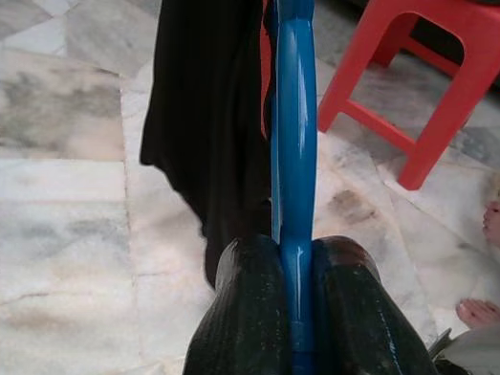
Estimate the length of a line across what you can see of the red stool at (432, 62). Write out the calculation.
Physical span ≈ 29.7 cm
Edges: (363, 15), (482, 96)
Span in pixels = √((482 - 363)² + (96 - 15)²) = 144 px
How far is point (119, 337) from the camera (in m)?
0.756
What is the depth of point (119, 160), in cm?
91.5
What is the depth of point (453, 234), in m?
0.961
